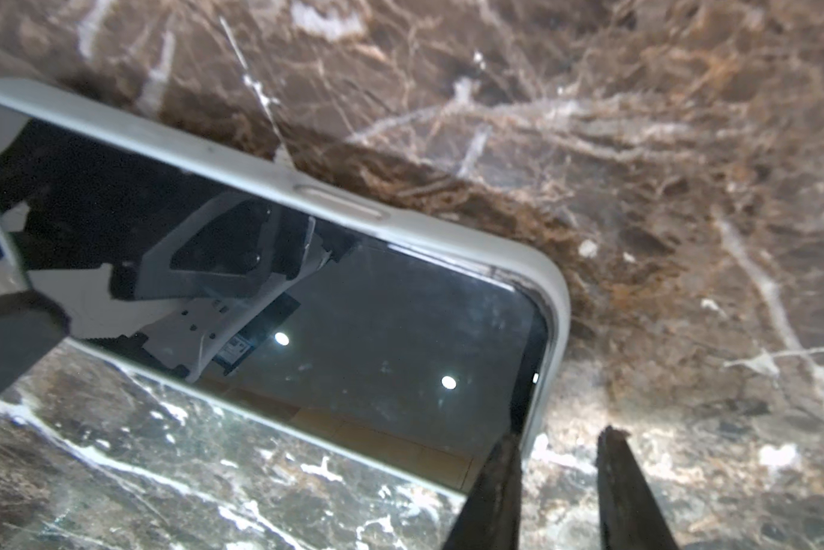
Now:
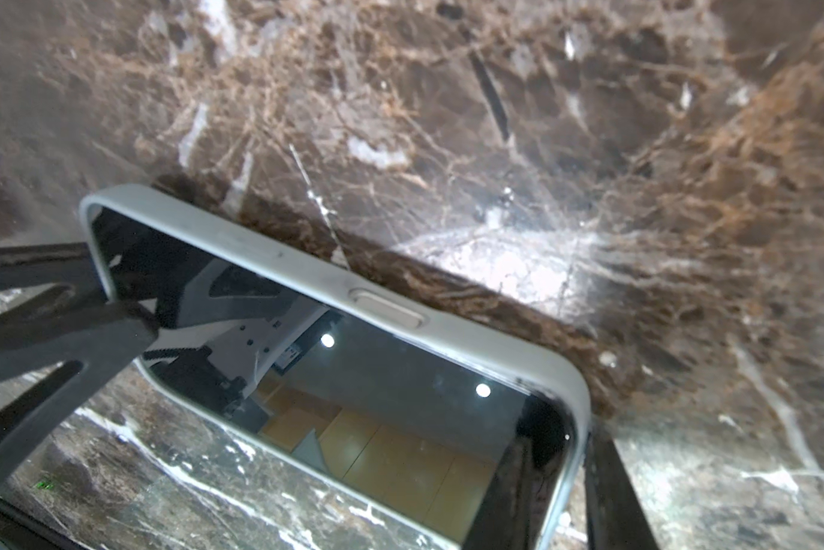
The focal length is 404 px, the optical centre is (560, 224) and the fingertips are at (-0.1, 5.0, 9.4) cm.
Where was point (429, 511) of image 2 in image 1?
[395, 447]
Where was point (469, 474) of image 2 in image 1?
[439, 395]
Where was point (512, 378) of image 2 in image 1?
[484, 267]
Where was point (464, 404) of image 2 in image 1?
[430, 307]
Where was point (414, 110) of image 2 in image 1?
out of view
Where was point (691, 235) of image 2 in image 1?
[676, 94]
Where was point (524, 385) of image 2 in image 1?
[498, 275]
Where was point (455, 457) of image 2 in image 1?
[423, 375]
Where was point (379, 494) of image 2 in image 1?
[337, 436]
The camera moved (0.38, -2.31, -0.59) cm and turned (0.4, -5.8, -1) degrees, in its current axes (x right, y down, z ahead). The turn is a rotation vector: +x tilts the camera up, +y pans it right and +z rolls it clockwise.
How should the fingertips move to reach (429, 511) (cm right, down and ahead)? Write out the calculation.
In image 1: (395, 447)
Lens distortion: small
With the camera's turn undone = (395, 447) rotated by (-0.4, 5.8, 1) degrees = (437, 440)
Parallax in y = 440 − 511 = -71 px
Pixels from centre = 440 − 224 = 216 px
Depth = (focal length × move down − pixels from centre × move ahead) / parallax = (404 × (-2.31) − 216 × (-0.59)) / (-71) = (-933.24 − (-127.44)) / (-71) = -805.8 / (-71) = 11.3 cm
Right of the camera ≈ -3.7 cm
Down from the camera ≈ 7.5 cm
From the fingertips = (right, down, depth) − fingertips = (-3.7, 7.5, 11.3) − (-0.1, 5.0, 9.4) = (-3.6, 2.5, 1.9) cm
Would closing now pinch that exact spot? no
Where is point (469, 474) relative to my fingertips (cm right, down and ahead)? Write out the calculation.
In image 1: (439, 395)
Lens distortion: small
With the camera's turn undone = (439, 395) rotated by (-0.4, 5.8, 1) degrees = (479, 392)
Parallax in y = 392 − 474 = -82 px
Pixels from centre = 392 − 224 = 168 px
Depth = (focal length × move down − pixels from centre × move ahead) / parallax = (404 × (-2.31) − 168 × (-0.59)) / (-82) = (-933.24 − (-99.12)) / (-82) = -834.12 / (-82) = 10.2 cm
Right of the camera ≈ -2.3 cm
Down from the camera ≈ 5.9 cm
From the fingertips = (right, down, depth) − fingertips = (-2.3, 5.9, 10.2) − (-0.1, 5.0, 9.4) = (-2.2, 0.9, 0.8) cm
Would closing now pinch that exact spot? maybe
